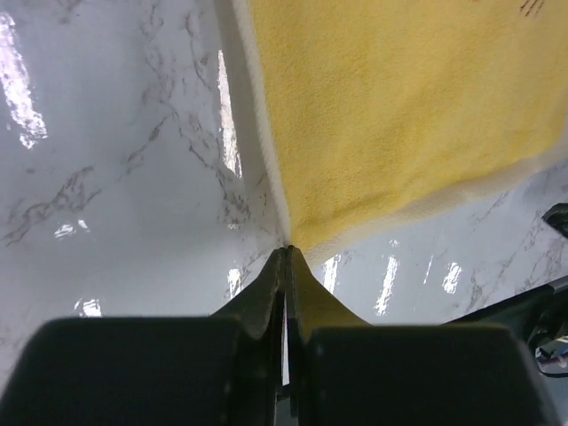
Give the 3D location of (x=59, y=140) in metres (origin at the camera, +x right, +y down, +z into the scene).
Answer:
(-0.076, -0.024, 0.114)

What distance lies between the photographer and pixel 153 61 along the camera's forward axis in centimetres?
11.6

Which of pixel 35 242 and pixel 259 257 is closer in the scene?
pixel 35 242

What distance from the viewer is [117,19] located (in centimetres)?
10.6

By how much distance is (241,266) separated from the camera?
0.171 metres

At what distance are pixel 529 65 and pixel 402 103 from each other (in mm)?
85

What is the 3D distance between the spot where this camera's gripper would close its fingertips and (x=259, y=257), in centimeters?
2.7

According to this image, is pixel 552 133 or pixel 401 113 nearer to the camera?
pixel 401 113

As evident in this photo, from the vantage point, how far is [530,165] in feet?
0.769

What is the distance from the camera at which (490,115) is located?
0.193 meters

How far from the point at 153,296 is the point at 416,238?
157 millimetres

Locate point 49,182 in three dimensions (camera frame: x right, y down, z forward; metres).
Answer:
(-0.082, -0.011, 0.118)

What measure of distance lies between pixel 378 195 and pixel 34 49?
15.2cm

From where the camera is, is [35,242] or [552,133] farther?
[552,133]

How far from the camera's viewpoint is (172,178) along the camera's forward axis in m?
0.137

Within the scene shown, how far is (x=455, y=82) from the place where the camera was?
172 millimetres

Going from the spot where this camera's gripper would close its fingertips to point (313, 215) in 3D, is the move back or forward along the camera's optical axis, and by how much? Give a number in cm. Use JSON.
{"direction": "forward", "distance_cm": 2.2}

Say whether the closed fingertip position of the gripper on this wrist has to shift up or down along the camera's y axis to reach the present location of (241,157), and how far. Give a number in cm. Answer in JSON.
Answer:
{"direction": "up", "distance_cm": 4.2}

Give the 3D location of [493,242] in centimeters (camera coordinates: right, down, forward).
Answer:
(15.6, 2.2, 26.4)

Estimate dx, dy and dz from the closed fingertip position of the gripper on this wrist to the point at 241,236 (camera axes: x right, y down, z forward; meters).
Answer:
(-0.020, -0.008, 0.014)

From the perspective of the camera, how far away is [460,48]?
0.538 ft

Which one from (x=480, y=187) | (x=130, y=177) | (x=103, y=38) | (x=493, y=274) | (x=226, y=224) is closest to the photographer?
(x=103, y=38)

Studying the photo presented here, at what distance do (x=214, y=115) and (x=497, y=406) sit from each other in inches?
4.92

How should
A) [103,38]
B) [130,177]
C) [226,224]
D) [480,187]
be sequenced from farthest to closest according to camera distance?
[480,187]
[226,224]
[130,177]
[103,38]

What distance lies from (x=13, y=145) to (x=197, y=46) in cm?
6.7

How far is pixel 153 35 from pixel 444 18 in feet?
0.406

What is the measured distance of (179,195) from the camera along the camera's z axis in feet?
0.463
